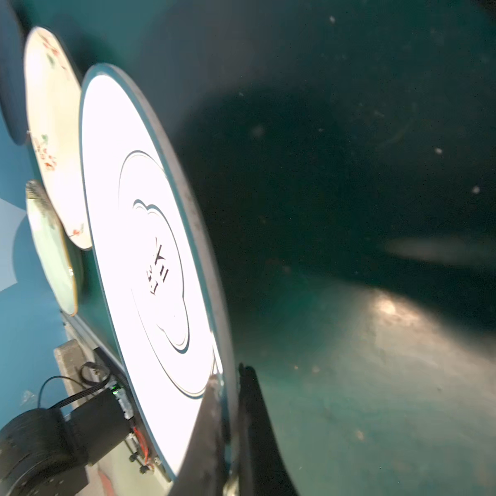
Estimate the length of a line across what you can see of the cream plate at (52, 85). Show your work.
True size ≈ 19.1 cm
Edges: (48, 31), (63, 224)
Size in the image = √((63 − 48)² + (224 − 31)²) = 194 px
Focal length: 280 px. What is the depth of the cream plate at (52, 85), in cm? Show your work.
Distance from the camera = focal length × true size / size in the image = 280 × 19.1 / 194 = 27.6 cm
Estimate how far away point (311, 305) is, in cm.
13.2
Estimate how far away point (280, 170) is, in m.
0.126
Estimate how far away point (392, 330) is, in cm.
10.8
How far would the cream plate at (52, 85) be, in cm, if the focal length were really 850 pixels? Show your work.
Distance from the camera = focal length × true size / size in the image = 850 × 19.1 / 194 = 83.7 cm
